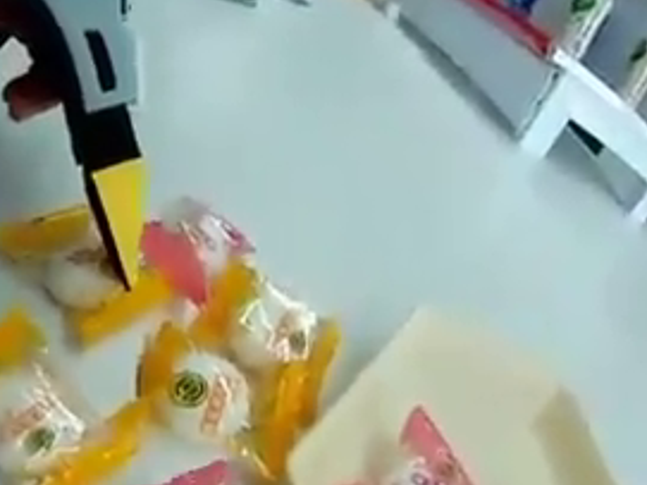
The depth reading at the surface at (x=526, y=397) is 262 mm.
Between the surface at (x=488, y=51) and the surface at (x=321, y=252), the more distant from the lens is the surface at (x=488, y=51).
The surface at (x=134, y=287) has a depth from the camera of 196 mm.
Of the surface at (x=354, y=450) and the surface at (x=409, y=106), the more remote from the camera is the surface at (x=409, y=106).
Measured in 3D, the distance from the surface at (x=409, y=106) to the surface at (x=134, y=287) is 472 mm.
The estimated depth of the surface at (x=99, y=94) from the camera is 167 mm.
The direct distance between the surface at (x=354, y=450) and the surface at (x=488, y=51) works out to 809 mm.
